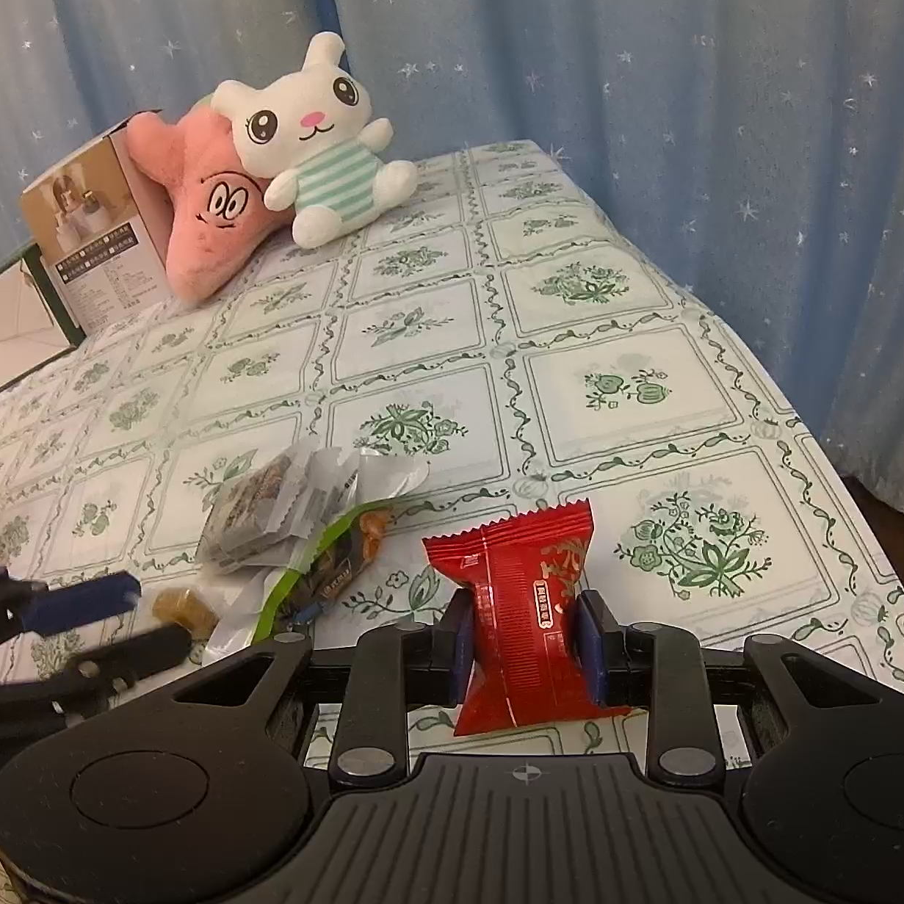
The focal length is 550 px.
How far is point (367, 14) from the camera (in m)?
0.421
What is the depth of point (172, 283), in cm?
37.8
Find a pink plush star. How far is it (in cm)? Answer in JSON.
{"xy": [205, 206], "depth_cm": 38.6}
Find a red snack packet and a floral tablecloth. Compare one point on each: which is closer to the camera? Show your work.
Red snack packet: at (519, 603), depth ~ 13.1 cm
Floral tablecloth: at (410, 331), depth ~ 29.9 cm
Comparison: 13.1 < 29.9
Closer: red snack packet
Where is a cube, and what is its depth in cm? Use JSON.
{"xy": [186, 606], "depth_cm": 19.0}
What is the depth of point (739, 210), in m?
0.621
